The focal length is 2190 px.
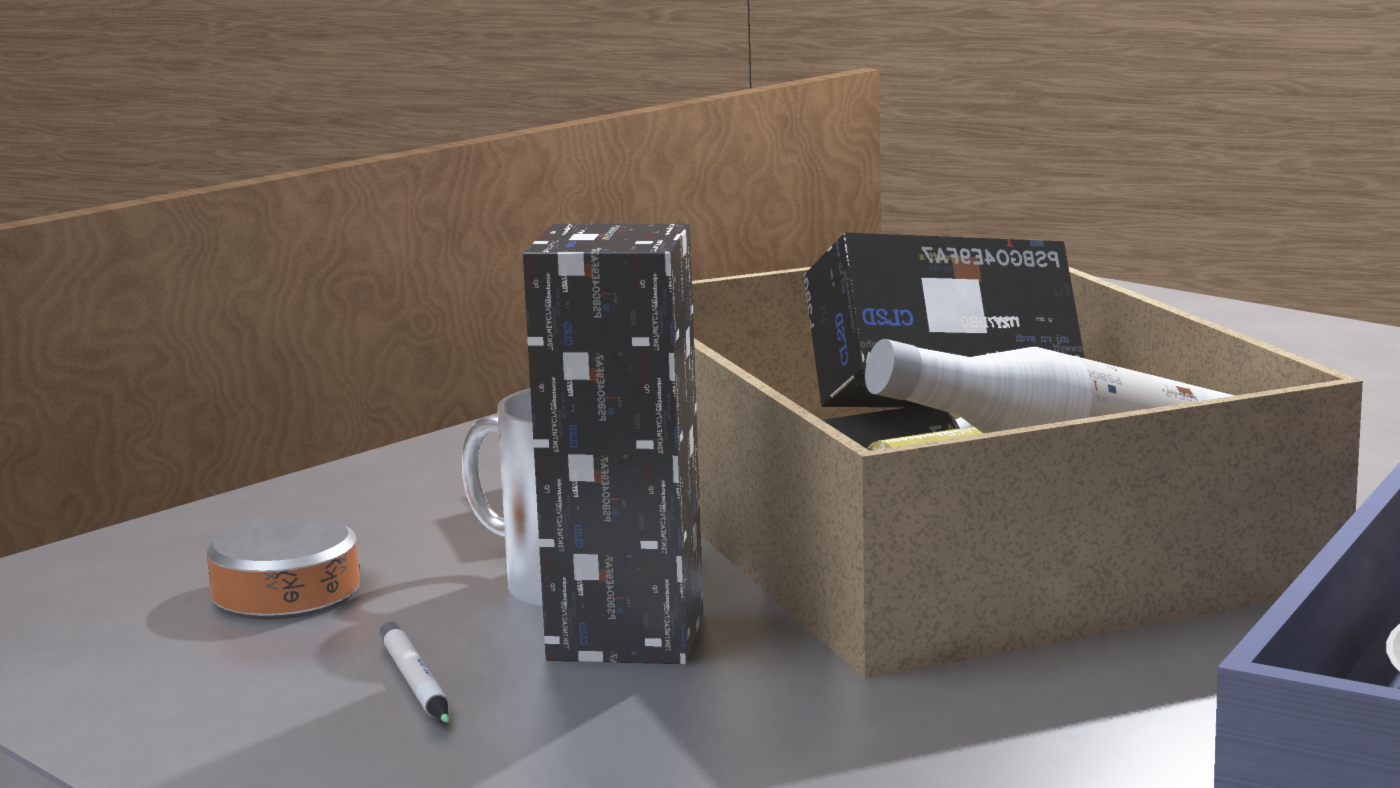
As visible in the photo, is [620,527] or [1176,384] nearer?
[620,527]

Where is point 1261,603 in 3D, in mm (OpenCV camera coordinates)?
(310, 116, 1205)

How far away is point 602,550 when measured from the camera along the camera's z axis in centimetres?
113.8

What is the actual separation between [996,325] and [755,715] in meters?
0.35

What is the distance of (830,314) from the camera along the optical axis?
133.4cm

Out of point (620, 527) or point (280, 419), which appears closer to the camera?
point (620, 527)

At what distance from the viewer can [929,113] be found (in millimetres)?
3876

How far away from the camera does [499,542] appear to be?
1.34 metres

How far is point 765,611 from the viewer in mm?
1218

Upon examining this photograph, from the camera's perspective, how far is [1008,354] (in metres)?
1.19

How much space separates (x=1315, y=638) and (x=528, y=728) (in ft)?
1.25

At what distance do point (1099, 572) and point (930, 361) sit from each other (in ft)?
0.47

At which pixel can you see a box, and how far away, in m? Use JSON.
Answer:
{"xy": [615, 441], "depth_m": 1.120}

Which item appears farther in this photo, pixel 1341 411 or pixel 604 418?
pixel 1341 411

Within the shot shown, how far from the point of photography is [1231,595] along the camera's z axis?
3.925 ft

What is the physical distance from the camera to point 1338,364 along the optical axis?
166.1cm

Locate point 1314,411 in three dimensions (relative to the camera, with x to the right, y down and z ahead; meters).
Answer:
(0.333, 0.009, 1.185)

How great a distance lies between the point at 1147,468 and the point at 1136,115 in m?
2.67
